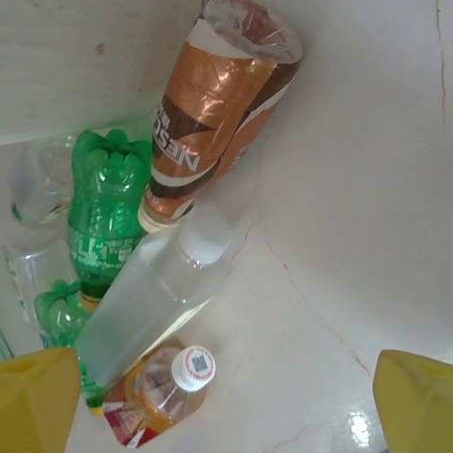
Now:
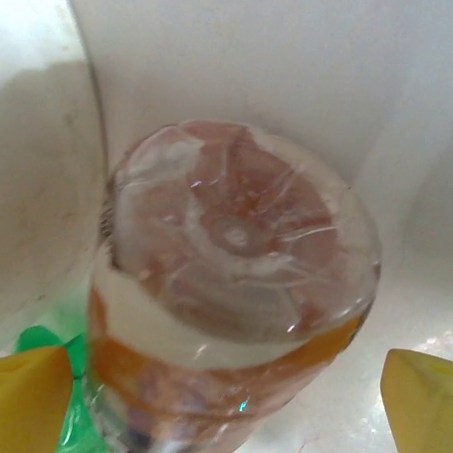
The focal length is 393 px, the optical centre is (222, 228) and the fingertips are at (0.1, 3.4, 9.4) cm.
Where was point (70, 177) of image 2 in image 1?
[178, 25]
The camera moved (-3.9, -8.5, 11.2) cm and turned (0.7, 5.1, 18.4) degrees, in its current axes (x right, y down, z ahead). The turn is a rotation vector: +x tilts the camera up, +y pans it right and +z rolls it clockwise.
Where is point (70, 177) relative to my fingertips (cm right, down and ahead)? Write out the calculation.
Match in image 1: (178, 25)
Lens distortion: small
Without the rotation = (178, 25) rotated by (-0.7, -5.1, -18.4) degrees = (81, 57)
Disparity in y = 57 - 177 = -120 px
Pixels from centre = 57 - 228 = -171 px
Depth = (focal length * move down - pixels from centre * move ahead) / disparity = (393 * (-8.5) - (-171) * 11.2) / (-120) = (-3340.5 - (-1915.2)) / (-120) = -1425.3 / (-120) = 11.9 cm
Right of the camera = (x - centre x) * depth / focal length = (70 - 222) * 11.9 / 393 = -4.6 cm
Down from the camera = (y - centre y) * depth / focal length = (177 - 228) * 11.9 / 393 = -1.5 cm
From the fingertips = (right, down, depth) - fingertips = (-4.6, -1.5, 11.9) - (0.1, 3.4, 9.4) = (-4.7, -4.9, 2.5) cm
Between the fingers? no
